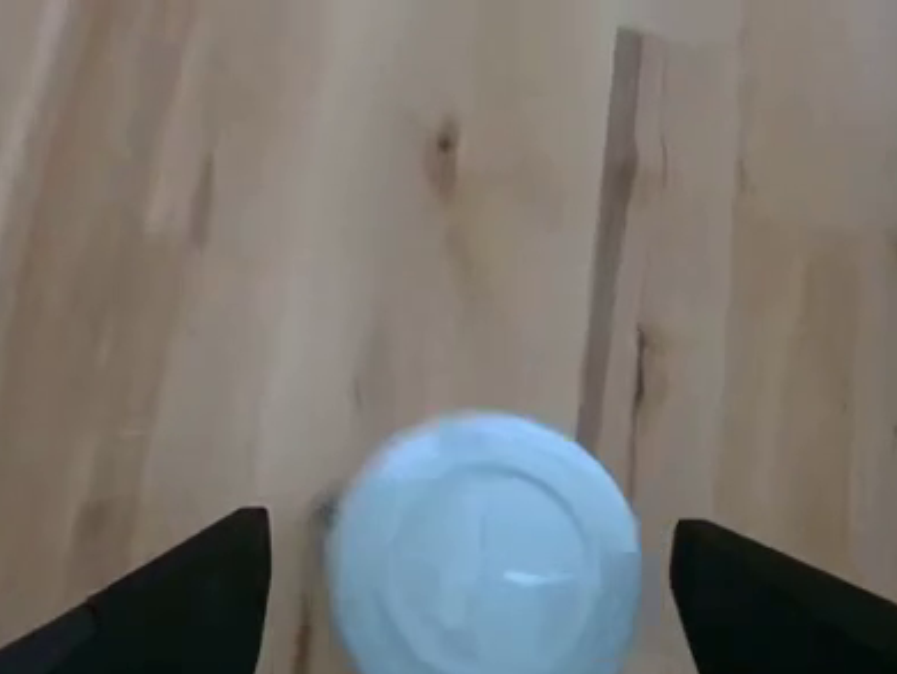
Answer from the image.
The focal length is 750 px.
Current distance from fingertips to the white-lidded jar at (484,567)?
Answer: That's about 0.7 cm.
